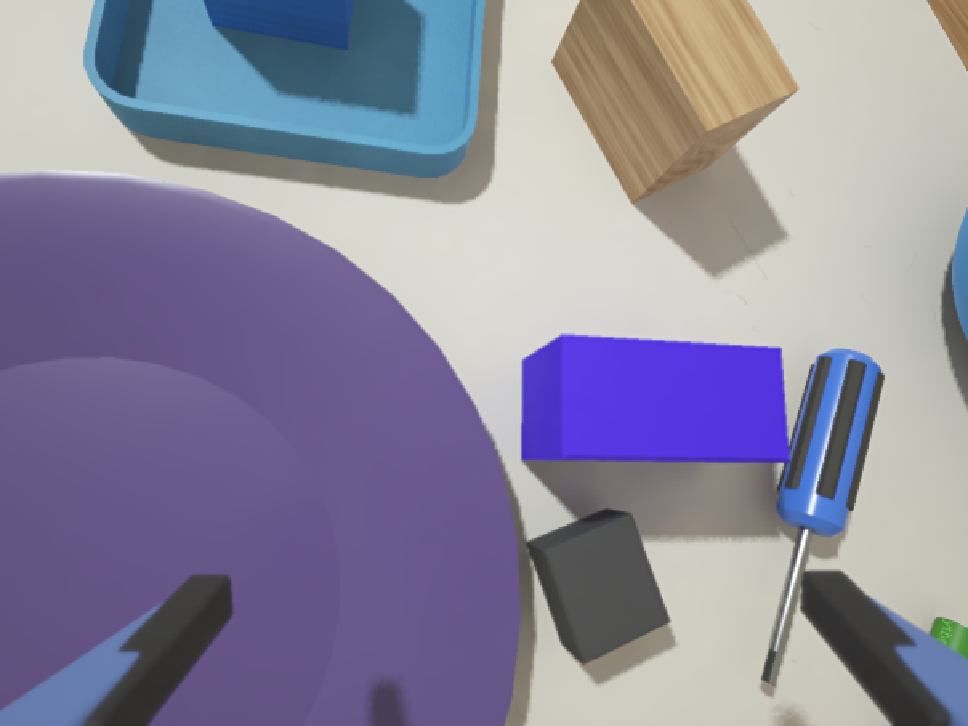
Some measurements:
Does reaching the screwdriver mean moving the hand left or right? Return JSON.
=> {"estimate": "right"}
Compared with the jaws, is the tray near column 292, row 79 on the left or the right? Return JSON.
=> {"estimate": "left"}
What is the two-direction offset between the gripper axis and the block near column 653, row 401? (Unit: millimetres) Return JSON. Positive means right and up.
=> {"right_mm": 37, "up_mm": 20}
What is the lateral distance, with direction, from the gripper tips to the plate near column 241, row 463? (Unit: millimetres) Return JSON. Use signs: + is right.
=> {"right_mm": -79}
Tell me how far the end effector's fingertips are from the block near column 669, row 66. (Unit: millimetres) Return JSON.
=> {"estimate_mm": 150}
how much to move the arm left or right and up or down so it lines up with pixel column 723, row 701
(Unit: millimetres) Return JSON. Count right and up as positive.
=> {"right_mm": 68, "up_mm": -86}
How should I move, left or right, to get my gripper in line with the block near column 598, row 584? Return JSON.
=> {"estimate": "right"}
